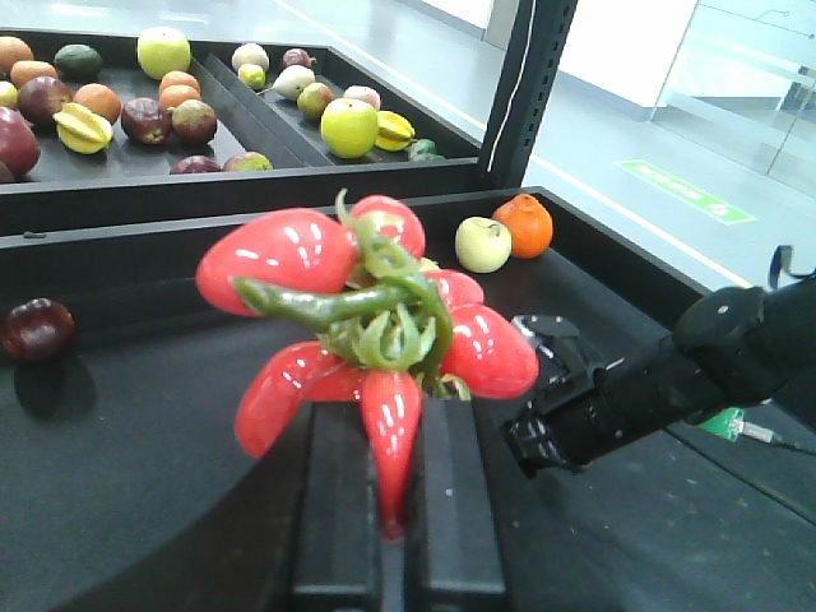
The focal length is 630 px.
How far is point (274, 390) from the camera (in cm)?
17.9
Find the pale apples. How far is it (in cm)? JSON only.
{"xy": [482, 244], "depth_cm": 86.6}
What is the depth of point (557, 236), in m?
1.008
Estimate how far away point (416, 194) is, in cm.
104.6
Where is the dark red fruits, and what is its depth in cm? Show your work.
Pixel: (35, 328)
Edges: (24, 304), (51, 357)
Size in the image = sqrt((51 - 24)^2 + (357 - 304)^2) = 59 px
Physical size ≈ 5.6 cm
Distance = focal length * physical size / size in the image = 630 * 5.6 / 59 = 59.8 cm
